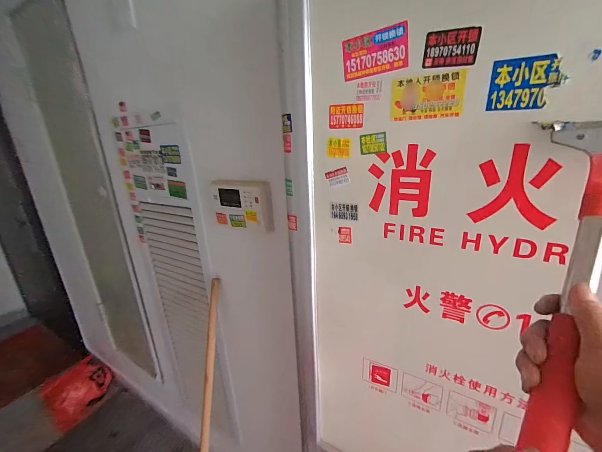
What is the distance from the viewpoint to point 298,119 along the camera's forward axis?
0.45 m

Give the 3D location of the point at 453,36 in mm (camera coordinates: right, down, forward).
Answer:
(183, -227, 331)

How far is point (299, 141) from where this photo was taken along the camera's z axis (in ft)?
1.52

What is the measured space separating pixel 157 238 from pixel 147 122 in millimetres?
433

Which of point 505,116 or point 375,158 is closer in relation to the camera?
point 505,116

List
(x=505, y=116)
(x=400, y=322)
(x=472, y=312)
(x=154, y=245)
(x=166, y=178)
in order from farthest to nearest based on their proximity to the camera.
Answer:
(x=154, y=245) > (x=166, y=178) > (x=400, y=322) > (x=472, y=312) > (x=505, y=116)

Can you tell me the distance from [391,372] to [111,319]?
1.45 metres

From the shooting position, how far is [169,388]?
4.578ft

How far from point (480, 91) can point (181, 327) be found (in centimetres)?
130.9

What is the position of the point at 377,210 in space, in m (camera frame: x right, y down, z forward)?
(0.123, -0.024, 0.442)

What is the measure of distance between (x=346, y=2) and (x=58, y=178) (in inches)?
54.53

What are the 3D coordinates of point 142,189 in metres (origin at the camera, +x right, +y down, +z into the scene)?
(-0.532, -0.121, 0.928)

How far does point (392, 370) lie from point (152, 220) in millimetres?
912

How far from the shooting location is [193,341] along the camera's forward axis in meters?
1.29

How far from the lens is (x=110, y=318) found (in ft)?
4.61

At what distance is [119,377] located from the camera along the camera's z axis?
1755mm

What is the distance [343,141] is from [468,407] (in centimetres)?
48.6

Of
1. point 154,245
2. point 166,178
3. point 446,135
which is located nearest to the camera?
point 446,135

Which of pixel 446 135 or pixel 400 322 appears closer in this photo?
pixel 446 135

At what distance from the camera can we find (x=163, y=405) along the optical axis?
1.45 meters

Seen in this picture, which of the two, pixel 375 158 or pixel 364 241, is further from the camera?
pixel 364 241

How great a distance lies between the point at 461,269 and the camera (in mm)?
408

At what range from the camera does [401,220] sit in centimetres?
43.0
